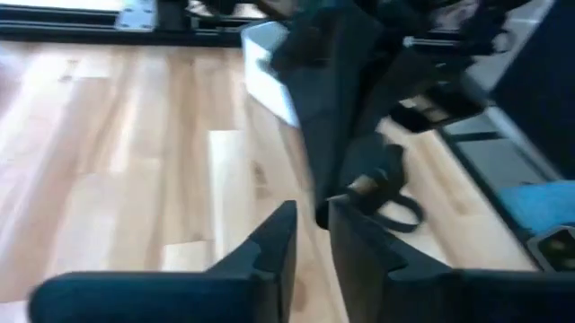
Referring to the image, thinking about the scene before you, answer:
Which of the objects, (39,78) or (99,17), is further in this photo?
(99,17)

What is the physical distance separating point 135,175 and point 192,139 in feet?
0.246

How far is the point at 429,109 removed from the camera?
0.613ft

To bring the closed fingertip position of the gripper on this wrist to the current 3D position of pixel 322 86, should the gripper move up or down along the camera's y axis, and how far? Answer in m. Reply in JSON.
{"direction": "up", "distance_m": 0.055}

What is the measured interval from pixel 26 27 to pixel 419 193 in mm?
578

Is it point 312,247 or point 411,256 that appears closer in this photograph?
point 411,256

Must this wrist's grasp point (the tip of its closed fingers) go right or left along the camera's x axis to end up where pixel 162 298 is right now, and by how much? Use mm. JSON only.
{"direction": "left", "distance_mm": 26}

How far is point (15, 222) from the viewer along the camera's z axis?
0.248m

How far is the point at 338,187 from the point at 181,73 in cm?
37.6

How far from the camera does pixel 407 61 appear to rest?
140mm

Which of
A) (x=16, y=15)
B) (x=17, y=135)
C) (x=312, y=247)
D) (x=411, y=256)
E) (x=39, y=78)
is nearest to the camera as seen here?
(x=411, y=256)

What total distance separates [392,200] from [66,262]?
1.015ft

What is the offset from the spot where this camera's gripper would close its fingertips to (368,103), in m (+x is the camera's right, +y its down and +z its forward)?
(0.028, -0.048, 0.028)

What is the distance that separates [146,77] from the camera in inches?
15.97

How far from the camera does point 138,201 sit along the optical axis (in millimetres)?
279

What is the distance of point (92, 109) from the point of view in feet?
1.151

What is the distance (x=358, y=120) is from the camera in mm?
135

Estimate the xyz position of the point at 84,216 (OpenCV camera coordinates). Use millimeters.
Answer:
(-186, 48, 261)

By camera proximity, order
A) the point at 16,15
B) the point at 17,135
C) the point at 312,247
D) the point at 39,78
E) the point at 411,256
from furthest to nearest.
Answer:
the point at 16,15 > the point at 39,78 > the point at 17,135 > the point at 312,247 > the point at 411,256

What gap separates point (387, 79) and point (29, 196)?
321mm

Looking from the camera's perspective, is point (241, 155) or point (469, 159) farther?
point (469, 159)

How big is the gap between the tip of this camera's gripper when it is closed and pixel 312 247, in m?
0.176

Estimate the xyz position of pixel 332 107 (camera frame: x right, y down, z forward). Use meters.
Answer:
(0.019, -0.025, 0.129)

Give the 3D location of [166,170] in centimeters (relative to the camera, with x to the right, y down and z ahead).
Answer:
(-13.0, 0.7, 30.8)

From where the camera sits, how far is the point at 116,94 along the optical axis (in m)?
0.373

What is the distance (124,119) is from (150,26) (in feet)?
0.638

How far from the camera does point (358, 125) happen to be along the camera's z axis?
13.4 centimetres
